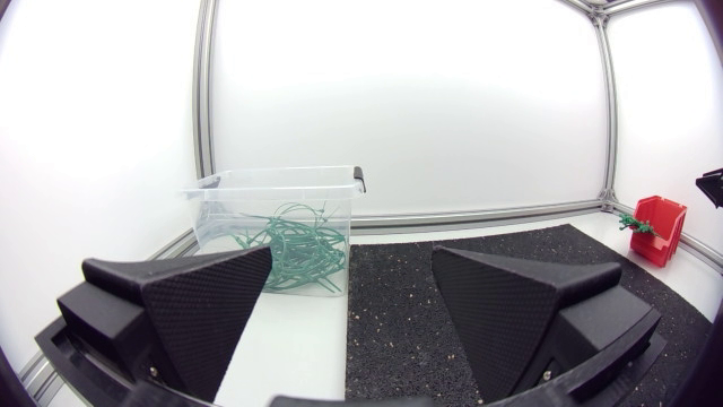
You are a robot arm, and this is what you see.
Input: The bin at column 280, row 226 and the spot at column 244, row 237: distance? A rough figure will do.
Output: Approximately 63mm.
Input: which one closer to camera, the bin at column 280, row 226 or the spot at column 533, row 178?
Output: The bin at column 280, row 226.
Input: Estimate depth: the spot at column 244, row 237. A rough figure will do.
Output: Approximately 338mm.
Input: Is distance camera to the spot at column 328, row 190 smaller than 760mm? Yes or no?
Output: Yes.
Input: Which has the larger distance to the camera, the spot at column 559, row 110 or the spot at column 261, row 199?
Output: The spot at column 559, row 110.
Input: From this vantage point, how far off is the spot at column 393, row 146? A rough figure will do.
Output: Approximately 605mm.
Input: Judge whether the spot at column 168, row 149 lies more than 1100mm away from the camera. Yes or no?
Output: No.
